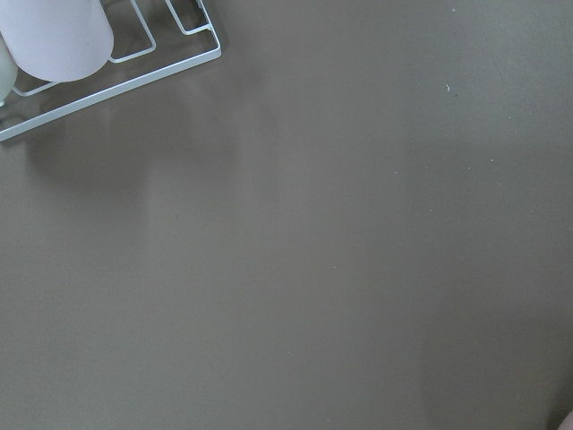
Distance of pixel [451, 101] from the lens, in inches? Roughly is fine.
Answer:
About 17 inches.
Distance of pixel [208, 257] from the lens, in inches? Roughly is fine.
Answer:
About 15 inches.
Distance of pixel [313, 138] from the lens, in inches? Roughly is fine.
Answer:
About 16 inches.
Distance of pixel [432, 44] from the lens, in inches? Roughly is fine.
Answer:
About 17 inches.
